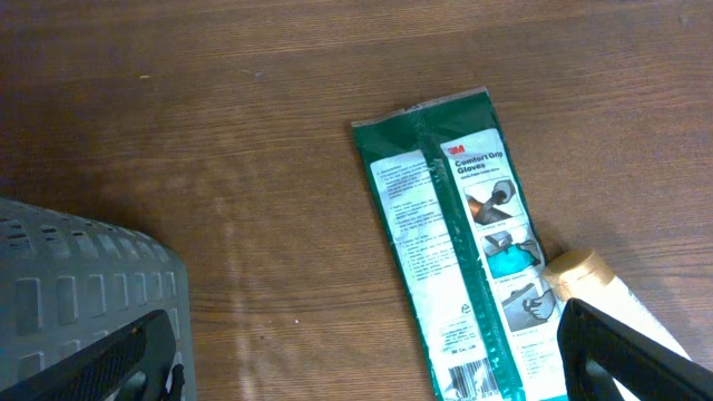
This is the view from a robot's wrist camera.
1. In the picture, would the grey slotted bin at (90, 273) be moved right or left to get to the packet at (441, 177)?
Right.
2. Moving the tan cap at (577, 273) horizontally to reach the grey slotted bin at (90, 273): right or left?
Left.
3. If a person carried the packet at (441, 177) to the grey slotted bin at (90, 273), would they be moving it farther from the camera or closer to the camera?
Closer.
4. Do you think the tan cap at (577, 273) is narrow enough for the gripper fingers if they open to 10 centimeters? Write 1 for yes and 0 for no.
1
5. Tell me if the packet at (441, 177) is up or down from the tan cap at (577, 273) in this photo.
Up.
